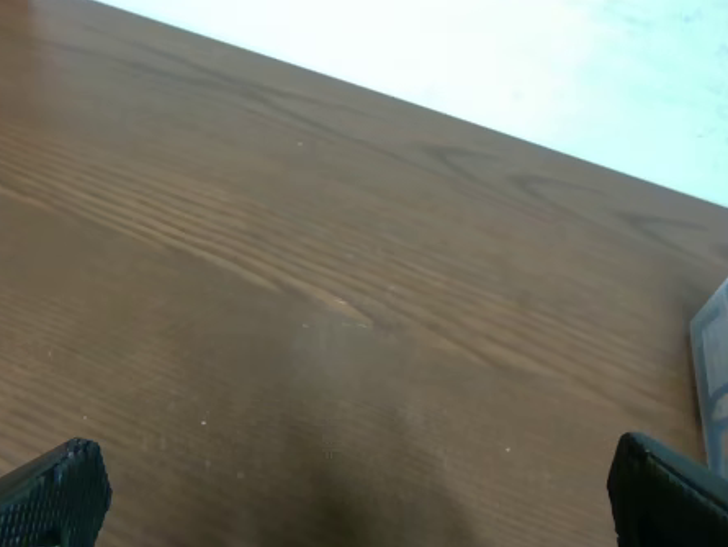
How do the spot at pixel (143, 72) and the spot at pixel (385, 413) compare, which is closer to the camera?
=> The spot at pixel (385, 413), by the look of it.
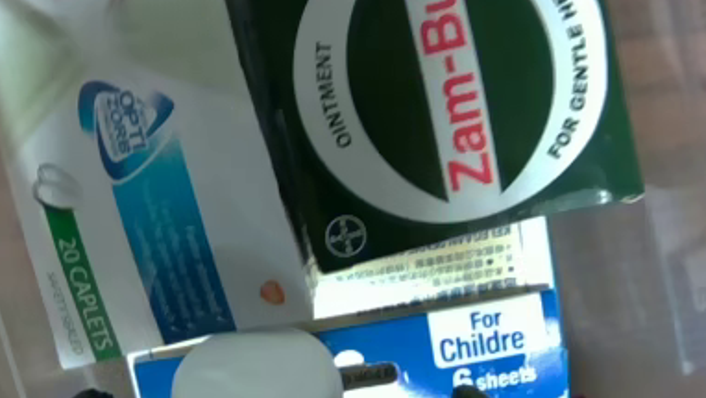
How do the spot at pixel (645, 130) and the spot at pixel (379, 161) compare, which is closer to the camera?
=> The spot at pixel (379, 161), by the look of it.
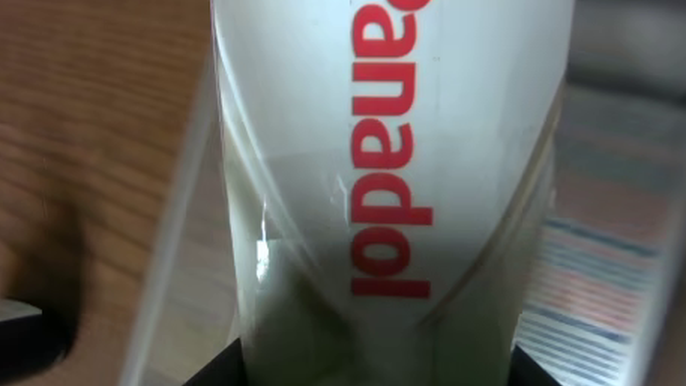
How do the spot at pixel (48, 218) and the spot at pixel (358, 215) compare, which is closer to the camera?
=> The spot at pixel (358, 215), by the look of it.
